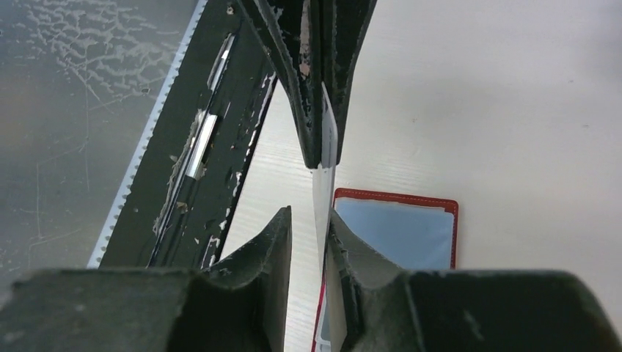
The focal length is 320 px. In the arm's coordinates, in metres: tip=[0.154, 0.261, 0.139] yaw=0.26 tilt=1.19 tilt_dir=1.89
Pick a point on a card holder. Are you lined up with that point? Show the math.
Card holder: pixel (405, 224)
Spot straight below the gripper: (331, 241)
Offset right in the picture ≈ 0.062 m
Offset up in the picture ≈ 0.011 m
Picture right, in the arm's axes = (cos(yaw), sin(yaw)) = (cos(0.26), sin(0.26)) = (0.966, 0.257)
Picture up, in the arm's axes = (-sin(yaw), cos(yaw)) = (-0.257, 0.966)
Move = offset right × picture right + offset up × picture up = 0.062 × (0.966, 0.257) + 0.011 × (-0.257, 0.966) = (0.057, 0.027) m
Target = tip + move = (0.154, 0.261) + (0.057, 0.027) = (0.211, 0.288) m
Distance to move = √(0.057² + 0.027²) = 0.063 m
Lined up (within 0.02 m)? 0.063 ≥ 0.02, so no
